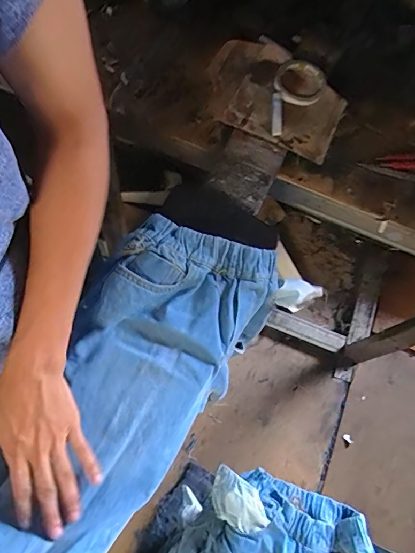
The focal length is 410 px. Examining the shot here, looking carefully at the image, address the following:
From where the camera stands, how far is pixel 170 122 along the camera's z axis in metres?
0.74

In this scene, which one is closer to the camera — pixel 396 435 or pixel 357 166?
pixel 357 166

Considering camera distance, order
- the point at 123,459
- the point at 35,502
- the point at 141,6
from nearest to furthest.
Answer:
the point at 35,502, the point at 123,459, the point at 141,6

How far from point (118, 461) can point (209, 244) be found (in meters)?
0.29

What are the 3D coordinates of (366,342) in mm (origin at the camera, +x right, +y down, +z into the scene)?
(487, 203, 1266)

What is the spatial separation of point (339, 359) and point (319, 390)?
4.94 inches

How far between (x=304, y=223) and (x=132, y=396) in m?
1.18

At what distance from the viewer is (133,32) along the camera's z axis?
2.913ft

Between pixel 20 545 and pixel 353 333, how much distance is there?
1.21 meters

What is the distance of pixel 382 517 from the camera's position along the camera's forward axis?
1332 millimetres

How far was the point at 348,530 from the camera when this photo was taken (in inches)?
31.04

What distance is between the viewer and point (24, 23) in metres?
0.25

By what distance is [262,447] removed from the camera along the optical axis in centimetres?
132.0

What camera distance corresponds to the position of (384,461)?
1.37 m

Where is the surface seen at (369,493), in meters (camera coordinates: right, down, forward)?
(0.527, 0.706, 1.347)

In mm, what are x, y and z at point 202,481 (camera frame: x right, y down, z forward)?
(-15, 636, 1269)

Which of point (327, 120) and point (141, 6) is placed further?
point (141, 6)

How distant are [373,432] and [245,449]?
440mm

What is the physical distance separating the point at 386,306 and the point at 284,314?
0.35 metres

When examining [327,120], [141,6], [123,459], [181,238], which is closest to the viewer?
[123,459]

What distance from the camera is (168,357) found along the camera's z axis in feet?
1.71

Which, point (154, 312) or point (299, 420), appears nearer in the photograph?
point (154, 312)

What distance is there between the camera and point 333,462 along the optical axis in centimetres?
136.2
